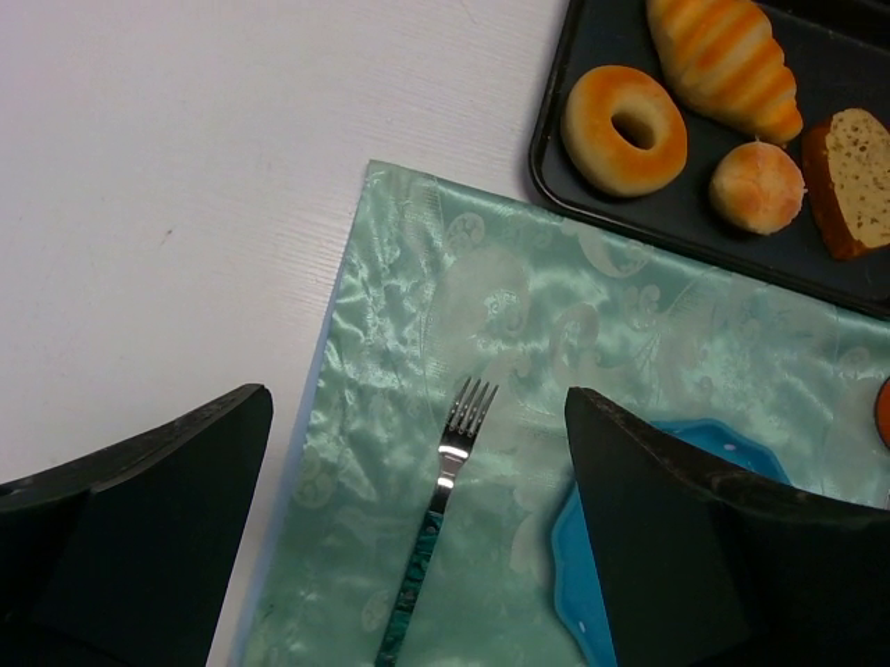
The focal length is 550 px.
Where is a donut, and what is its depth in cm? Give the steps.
Location: (622, 121)
Endpoints: (592, 69), (653, 191)
Span in pixels = √((653 - 592)² + (191 - 69)²) = 136 px
Physical span ≈ 9.7 cm
Distance from the camera = focal length · physical span / span in pixels = 550 · 9.7 / 136 = 39.2 cm
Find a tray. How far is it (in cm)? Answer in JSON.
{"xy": [839, 63], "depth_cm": 44.5}
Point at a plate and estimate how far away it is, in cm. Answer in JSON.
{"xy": [576, 587], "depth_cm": 38.1}
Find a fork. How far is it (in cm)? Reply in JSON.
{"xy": [470, 406], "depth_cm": 38.9}
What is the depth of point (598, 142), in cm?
38.1
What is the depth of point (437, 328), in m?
0.39
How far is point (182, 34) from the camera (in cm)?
38.7
